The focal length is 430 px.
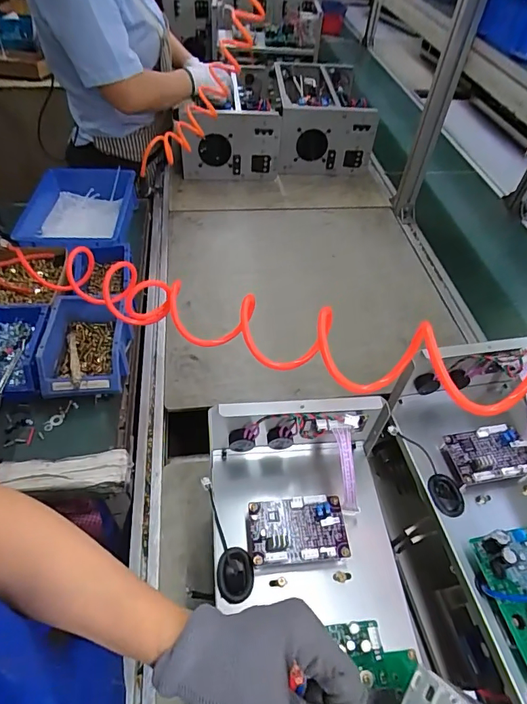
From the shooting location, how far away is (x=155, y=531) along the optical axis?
0.609 metres

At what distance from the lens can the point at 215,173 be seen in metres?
1.192

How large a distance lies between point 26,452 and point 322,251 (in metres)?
0.726

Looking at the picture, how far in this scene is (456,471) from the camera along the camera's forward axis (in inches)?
19.44

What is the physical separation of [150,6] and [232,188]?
1.499 feet

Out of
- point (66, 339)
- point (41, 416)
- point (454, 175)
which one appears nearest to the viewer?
point (41, 416)

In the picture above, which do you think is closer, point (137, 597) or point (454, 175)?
point (137, 597)

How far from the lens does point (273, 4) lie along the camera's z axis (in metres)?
1.452

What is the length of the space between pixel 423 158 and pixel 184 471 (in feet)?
2.988

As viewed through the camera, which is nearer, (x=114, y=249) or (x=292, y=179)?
(x=114, y=249)

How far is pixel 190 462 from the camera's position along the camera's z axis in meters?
0.678

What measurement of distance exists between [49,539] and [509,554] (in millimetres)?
396

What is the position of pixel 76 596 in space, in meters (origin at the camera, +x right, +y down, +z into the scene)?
(-0.124, 0.162, 0.286)

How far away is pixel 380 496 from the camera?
66.0 centimetres

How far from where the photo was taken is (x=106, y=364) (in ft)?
2.413

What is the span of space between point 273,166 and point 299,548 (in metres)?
1.061

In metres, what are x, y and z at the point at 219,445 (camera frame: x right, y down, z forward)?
(-0.049, 0.103, 0.477)

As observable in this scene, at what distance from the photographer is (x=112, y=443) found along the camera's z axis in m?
0.655

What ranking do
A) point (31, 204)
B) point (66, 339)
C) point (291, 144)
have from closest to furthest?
point (66, 339) → point (31, 204) → point (291, 144)

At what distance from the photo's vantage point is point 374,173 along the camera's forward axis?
125.5cm

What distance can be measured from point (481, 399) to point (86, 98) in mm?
1069

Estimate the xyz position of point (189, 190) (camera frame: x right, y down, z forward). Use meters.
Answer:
(-0.203, -0.443, 1.179)

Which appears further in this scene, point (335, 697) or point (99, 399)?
point (99, 399)
